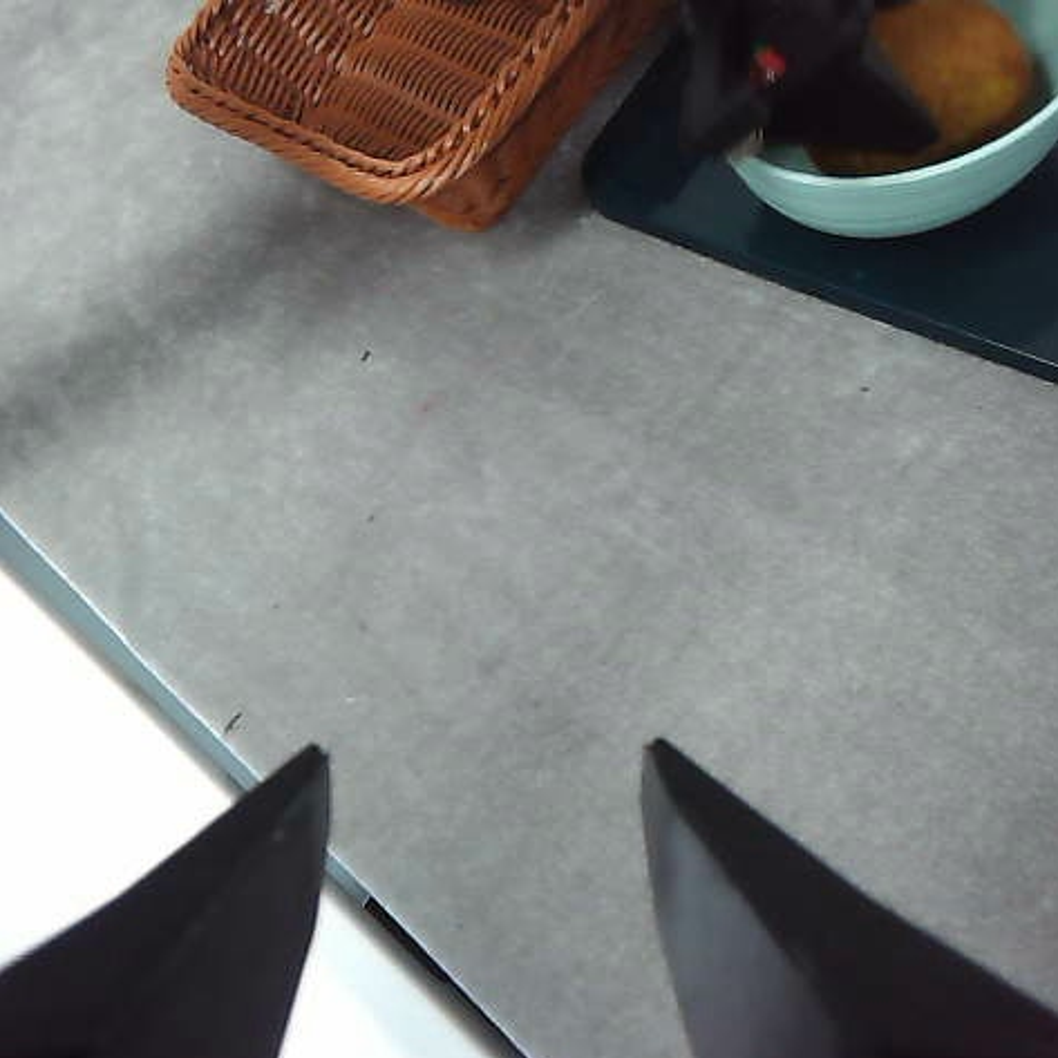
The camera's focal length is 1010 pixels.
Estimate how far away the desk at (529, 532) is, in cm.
36.4
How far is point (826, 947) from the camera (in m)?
0.077
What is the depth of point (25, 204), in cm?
56.7
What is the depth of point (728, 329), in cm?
35.9
